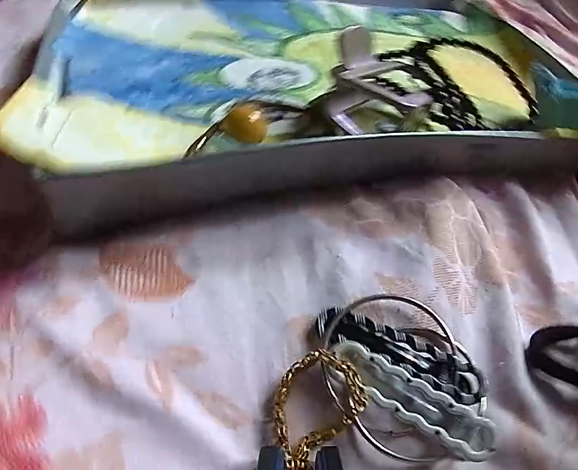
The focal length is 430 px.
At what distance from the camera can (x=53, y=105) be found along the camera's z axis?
16.7 cm

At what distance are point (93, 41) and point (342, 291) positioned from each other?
0.237m

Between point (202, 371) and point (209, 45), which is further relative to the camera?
point (209, 45)

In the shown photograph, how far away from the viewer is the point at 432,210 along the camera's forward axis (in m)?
0.170

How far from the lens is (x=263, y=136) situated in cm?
17.3

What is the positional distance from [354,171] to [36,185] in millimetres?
119

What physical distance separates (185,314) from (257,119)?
8.4 centimetres

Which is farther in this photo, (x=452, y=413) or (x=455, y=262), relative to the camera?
(x=455, y=262)

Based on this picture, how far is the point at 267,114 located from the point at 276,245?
8.6cm

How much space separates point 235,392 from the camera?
0.369 feet

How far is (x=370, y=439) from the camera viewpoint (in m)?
0.107

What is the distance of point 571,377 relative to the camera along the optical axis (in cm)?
12.1

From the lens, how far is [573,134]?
19.5 cm

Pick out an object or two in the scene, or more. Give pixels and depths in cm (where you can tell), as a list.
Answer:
- gold chain [306,396]
- hair clips [416,396]: 11.4 cm
- flowered bedspread [178,312]: 12.9 cm

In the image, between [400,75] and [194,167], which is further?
[400,75]

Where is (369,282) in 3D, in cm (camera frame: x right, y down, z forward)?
(2.7, 1.6, 14.5)

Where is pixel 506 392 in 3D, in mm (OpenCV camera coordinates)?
(72, 48, 122)

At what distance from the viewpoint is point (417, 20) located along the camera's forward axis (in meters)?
0.340
